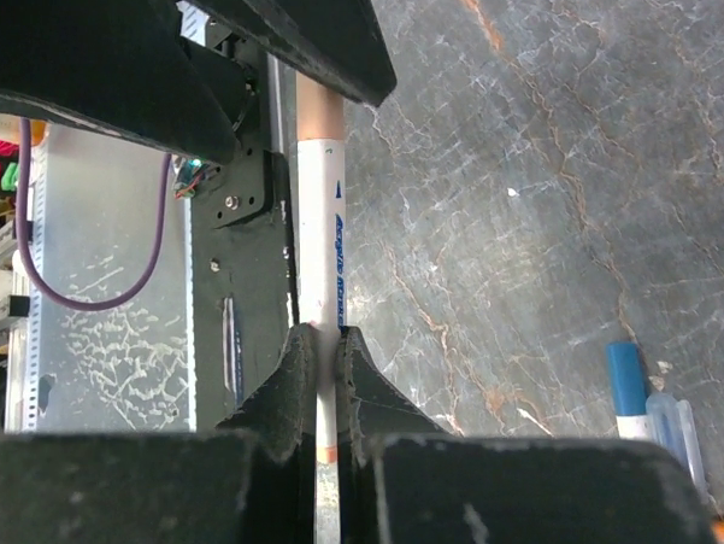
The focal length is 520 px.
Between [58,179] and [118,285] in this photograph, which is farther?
[58,179]

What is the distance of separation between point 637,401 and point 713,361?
1.26 inches

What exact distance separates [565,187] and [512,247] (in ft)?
0.124

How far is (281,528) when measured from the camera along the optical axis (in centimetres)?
5.4

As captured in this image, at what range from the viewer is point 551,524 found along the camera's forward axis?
3.1cm

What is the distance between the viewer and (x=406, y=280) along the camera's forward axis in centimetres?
30.6

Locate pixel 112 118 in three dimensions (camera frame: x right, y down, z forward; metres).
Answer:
(-0.070, -0.043, 0.143)

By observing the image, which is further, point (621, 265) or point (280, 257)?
point (280, 257)

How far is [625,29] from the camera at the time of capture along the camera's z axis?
246 millimetres

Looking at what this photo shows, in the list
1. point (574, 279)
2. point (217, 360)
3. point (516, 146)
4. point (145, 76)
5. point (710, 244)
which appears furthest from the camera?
point (217, 360)

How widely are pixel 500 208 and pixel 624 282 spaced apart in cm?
7.1

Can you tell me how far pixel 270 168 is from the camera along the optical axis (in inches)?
15.36

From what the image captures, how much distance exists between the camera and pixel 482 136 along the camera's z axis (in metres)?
0.286

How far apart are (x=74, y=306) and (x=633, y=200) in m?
0.384

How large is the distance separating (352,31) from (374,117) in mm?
220

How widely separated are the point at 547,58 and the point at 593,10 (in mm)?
28

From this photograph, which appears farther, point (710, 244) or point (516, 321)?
point (516, 321)

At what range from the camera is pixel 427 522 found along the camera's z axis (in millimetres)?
31

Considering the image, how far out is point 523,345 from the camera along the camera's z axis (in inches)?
10.19

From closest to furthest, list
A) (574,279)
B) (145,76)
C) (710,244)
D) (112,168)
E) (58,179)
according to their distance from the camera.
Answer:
(145,76)
(710,244)
(574,279)
(112,168)
(58,179)

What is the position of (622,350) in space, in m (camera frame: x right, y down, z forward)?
(0.109, 0.033, 0.223)

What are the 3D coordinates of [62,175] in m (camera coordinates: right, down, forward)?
(-0.389, -0.125, 0.654)

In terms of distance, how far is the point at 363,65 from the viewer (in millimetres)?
123
